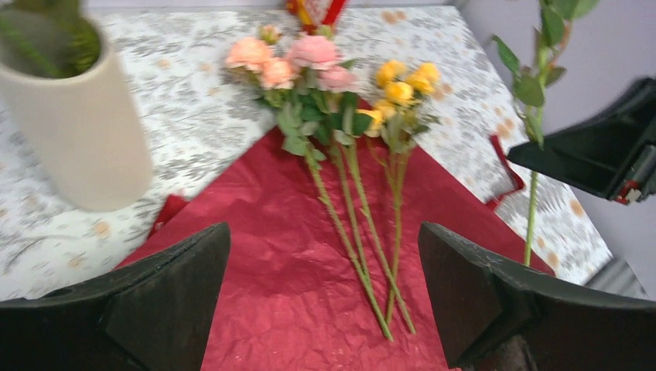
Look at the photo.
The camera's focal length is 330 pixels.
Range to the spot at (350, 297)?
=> 45.3 cm
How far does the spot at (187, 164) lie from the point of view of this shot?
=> 43.7 cm
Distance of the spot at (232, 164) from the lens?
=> 45.4 cm
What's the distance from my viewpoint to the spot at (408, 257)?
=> 51.1 cm
